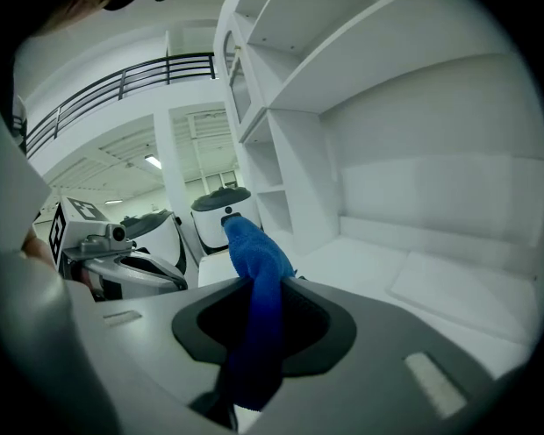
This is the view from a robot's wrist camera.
Between the point at 207,212 and the point at 331,155, the one that lies farther from the camera is the point at 207,212.
Seen from the camera, the point at 166,151 lies at a depth of 122.9 centimetres.
The depth of the point at 290,206 is 41.7 centimetres.
The actual distance between the point at 207,212 and the point at 261,194 is close to 49.6 centimetres.
The point at 261,194 has a depth from the camera of 64.3 centimetres.
As the crow flies, the point at 290,206 to the point at 360,195 is 27.8 centimetres.
The distance between the lens and the point at 360,195 is 44.5 centimetres.
The Euclidean distance from the point at 331,155 to the point at 250,128 measures 33.9 centimetres.
